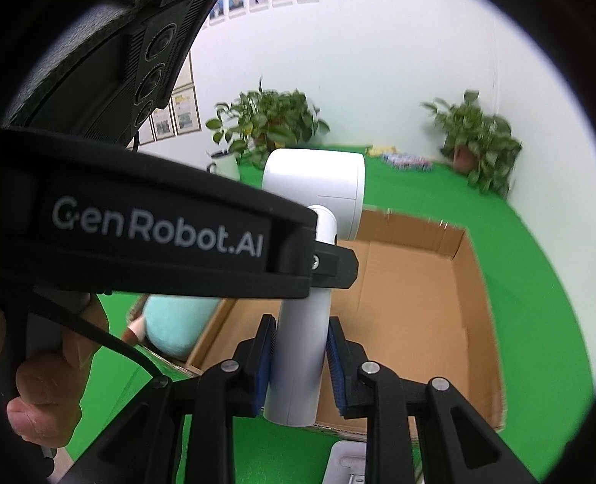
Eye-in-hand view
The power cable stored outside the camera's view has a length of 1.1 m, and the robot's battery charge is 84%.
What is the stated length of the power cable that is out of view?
The stated length of the power cable is 1.1 m.
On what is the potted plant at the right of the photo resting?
The potted plant is resting on the green surface.
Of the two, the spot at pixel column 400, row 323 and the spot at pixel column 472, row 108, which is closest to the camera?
the spot at pixel column 400, row 323
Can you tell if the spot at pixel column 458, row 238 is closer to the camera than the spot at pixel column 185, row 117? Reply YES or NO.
YES
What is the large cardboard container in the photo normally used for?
It is normally used for storing or transporting items.
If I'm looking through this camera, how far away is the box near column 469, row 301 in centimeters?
roughly 27.1 centimetres
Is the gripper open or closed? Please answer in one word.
Closed
